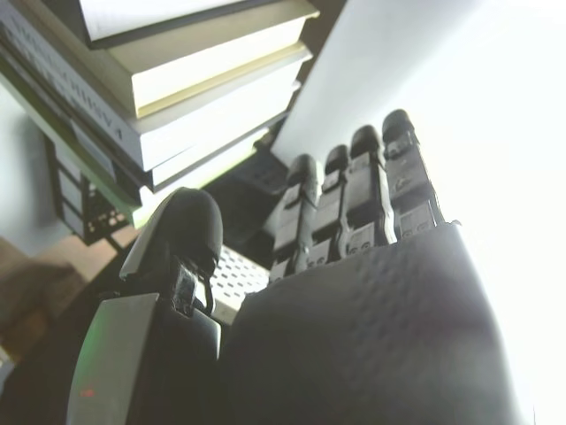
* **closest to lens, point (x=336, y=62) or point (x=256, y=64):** point (x=256, y=64)
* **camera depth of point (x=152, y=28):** 15.2 cm
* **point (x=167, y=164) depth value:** 20.4 cm
